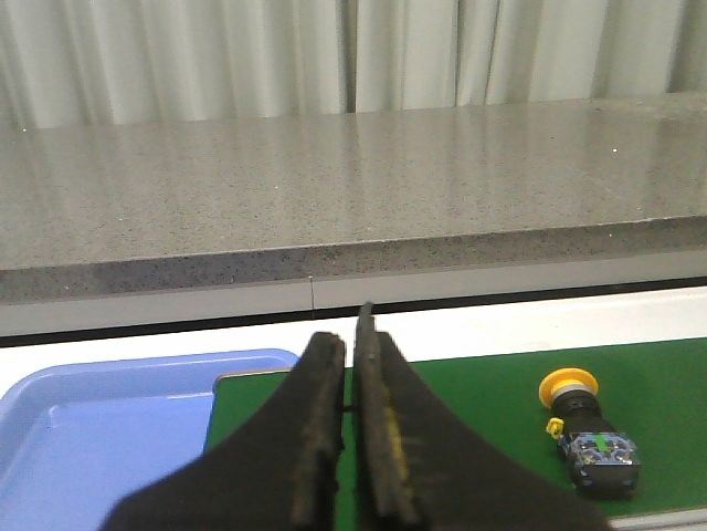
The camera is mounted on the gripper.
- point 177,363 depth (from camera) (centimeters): 50.3
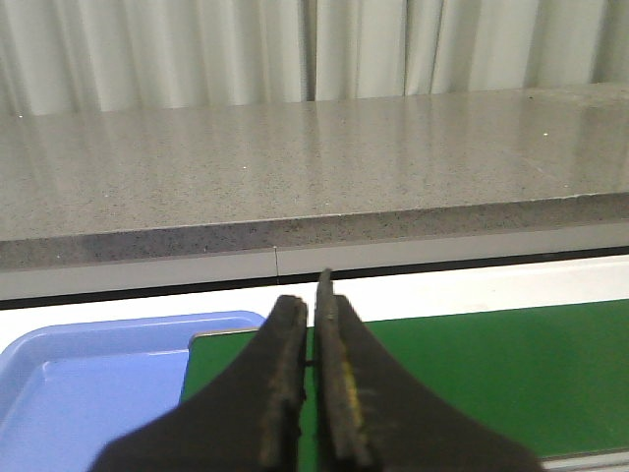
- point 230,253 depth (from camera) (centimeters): 59.5
